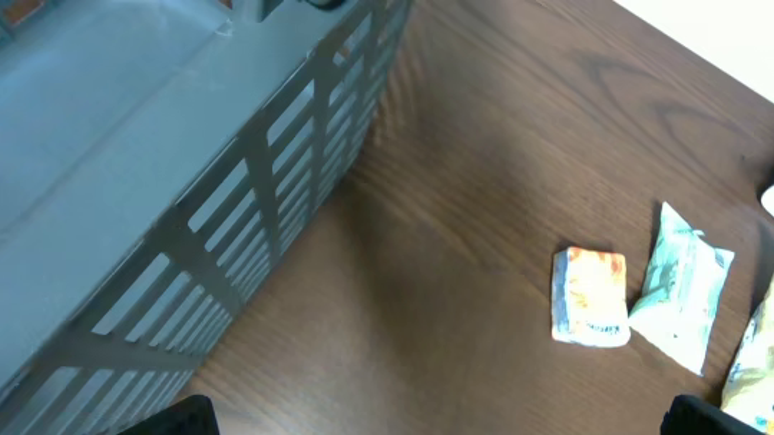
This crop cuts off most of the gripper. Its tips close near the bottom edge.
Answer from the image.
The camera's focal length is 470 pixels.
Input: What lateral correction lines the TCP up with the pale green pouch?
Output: Right: 18.6 centimetres.
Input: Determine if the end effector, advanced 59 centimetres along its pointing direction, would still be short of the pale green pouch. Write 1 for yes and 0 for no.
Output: 0
